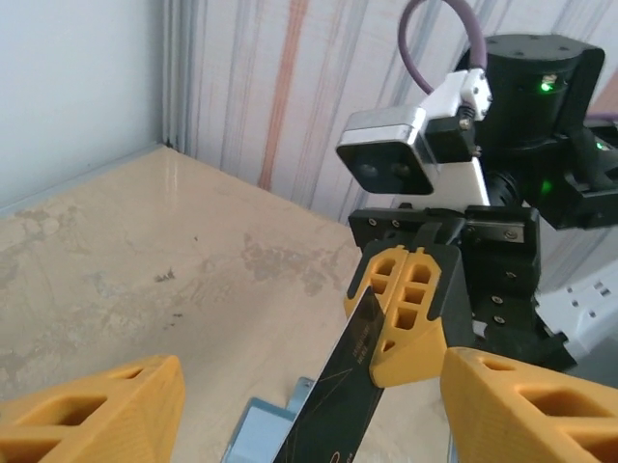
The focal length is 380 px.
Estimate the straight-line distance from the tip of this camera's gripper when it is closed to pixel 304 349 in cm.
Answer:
43.2

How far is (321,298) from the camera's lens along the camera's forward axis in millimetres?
589

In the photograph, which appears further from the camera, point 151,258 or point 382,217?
point 151,258

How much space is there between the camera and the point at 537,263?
18.9 centimetres

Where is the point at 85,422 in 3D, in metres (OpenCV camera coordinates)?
(-0.037, 0.032, 0.062)

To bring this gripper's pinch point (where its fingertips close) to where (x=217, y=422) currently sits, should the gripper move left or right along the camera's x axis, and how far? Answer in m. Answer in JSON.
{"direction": "left", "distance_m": 0.096}

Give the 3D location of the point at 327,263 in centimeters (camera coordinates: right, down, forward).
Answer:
(4.0, 6.1, 66.0)

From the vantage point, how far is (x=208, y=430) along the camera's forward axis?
0.396 metres

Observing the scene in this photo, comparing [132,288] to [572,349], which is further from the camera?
[132,288]

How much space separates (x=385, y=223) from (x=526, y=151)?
4.07 inches

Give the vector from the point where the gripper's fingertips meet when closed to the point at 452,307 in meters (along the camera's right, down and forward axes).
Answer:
(0.067, 0.002, 0.080)

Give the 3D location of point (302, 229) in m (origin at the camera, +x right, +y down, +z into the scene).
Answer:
(-0.005, 0.000, 0.722)

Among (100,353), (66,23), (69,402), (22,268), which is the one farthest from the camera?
(66,23)

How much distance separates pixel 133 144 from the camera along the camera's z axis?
0.901 m

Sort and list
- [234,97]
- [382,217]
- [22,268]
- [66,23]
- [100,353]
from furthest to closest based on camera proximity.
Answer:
[234,97] → [66,23] → [22,268] → [100,353] → [382,217]

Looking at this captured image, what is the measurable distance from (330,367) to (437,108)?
0.123 meters

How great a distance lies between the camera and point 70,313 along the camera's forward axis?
46.8 centimetres

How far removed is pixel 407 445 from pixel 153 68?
87.1 centimetres

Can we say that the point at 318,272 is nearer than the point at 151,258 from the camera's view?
No

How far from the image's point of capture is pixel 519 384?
0.232 ft

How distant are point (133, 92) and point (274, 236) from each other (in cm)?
47.6

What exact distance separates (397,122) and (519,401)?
133 mm

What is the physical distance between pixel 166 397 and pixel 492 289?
0.180m

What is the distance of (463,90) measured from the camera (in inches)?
6.72

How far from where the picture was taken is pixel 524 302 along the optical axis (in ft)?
0.645

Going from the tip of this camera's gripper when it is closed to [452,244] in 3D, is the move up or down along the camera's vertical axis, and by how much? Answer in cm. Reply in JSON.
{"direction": "up", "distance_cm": 2.6}

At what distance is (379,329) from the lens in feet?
0.569
